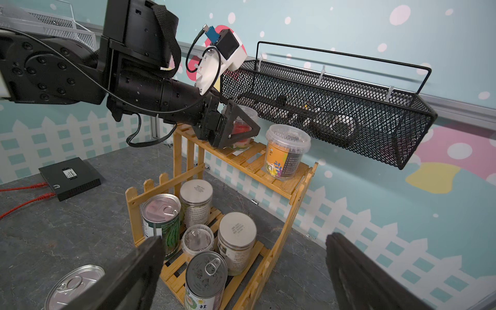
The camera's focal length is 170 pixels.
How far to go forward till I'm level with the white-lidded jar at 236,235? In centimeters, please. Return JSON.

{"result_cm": 19.2}

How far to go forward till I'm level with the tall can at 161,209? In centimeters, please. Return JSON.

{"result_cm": 21.1}

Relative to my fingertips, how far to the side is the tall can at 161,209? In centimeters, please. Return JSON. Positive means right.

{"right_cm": -17.8}

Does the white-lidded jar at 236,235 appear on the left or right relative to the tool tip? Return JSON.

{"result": "left"}

